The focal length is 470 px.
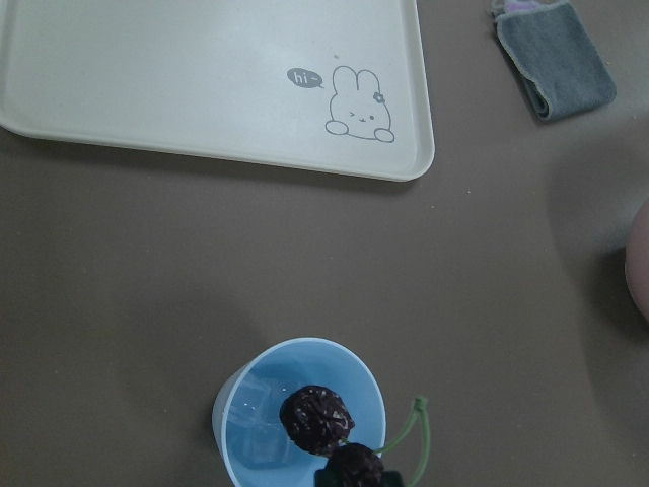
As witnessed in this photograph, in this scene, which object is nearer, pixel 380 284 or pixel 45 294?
pixel 45 294

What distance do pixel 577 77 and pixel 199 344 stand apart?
1.482ft

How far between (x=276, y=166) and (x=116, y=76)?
0.115 meters

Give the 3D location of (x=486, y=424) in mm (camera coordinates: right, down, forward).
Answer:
(116, 129, 340)

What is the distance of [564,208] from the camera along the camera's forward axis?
0.435 metres

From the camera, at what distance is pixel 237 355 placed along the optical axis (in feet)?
0.932

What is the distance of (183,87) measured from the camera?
1.031ft

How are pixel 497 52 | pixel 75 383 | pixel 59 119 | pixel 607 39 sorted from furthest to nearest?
pixel 607 39 > pixel 497 52 > pixel 59 119 > pixel 75 383

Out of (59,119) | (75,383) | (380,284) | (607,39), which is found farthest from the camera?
(607,39)

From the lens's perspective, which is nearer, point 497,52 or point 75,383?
point 75,383

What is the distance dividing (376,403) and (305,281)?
10.2cm

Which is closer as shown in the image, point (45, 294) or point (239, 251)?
point (45, 294)

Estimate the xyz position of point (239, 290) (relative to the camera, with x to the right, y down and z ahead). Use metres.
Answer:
(-0.053, 0.028, 0.294)

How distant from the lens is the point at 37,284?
0.252 m

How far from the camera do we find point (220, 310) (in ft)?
0.941

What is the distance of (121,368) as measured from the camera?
0.257 meters

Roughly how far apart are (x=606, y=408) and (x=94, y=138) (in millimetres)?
434

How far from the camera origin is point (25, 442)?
23.2 cm

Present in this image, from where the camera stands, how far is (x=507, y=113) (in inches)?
17.25

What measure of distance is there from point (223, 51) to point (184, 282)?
16.8 centimetres

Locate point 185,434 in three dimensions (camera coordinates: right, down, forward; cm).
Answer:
(-7.7, 10.4, 26.1)

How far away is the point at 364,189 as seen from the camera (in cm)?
35.2

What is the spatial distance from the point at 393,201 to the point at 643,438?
29.7 centimetres
